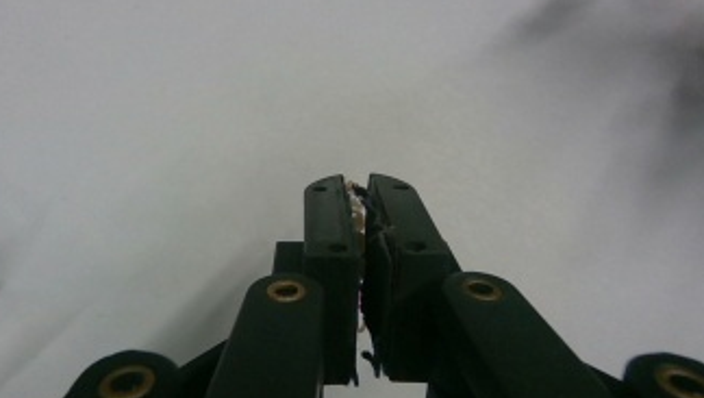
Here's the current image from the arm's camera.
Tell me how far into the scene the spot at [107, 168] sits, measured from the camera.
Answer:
The camera is 168 mm from the spot at [107, 168].
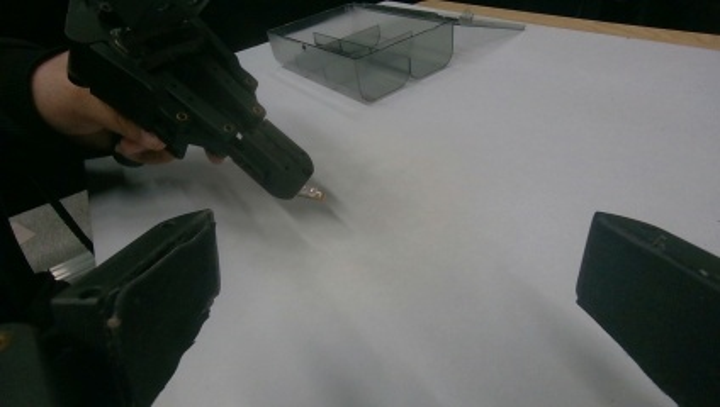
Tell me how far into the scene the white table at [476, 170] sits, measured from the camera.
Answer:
The camera is 247 mm from the white table at [476, 170].
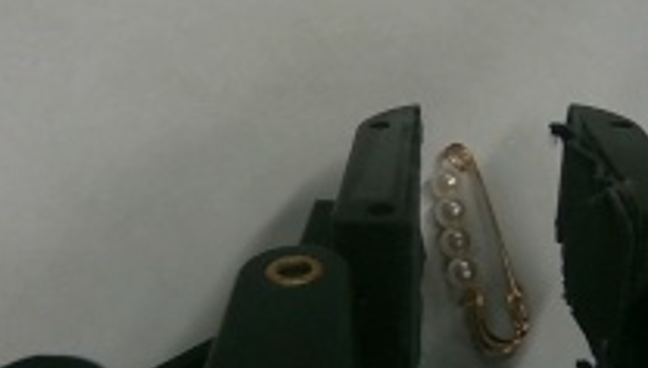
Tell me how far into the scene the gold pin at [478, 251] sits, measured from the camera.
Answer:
The camera is 118 mm from the gold pin at [478, 251].
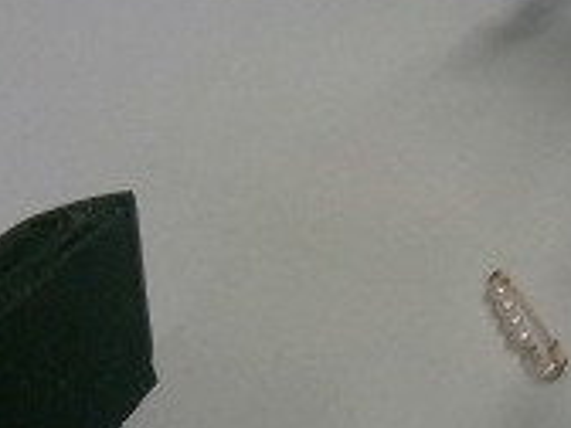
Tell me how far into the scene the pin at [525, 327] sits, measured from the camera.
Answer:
The camera is 200 mm from the pin at [525, 327].
